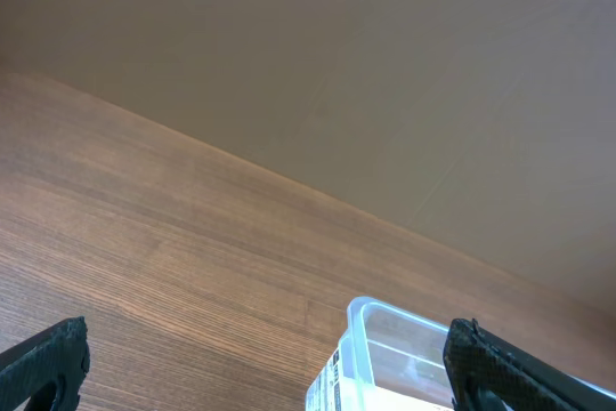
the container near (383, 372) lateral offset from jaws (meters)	0.090 right
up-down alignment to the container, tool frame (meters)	0.171 down
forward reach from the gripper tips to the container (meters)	0.131
